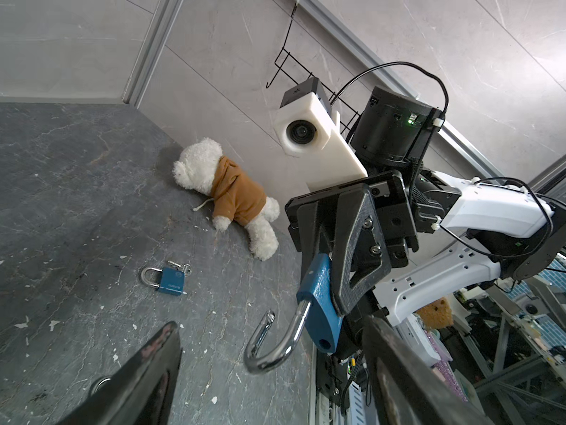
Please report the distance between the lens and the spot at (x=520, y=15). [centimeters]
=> Around 51.3 cm.
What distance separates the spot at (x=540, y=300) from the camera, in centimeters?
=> The depth is 67.7 cm.
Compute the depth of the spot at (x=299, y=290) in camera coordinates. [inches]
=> It's 5.0 in away.
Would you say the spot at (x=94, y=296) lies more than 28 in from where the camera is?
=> No
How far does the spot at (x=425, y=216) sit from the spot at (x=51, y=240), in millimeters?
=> Close to 462 mm.
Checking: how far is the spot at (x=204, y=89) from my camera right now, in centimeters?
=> I'd say 67.4 cm.
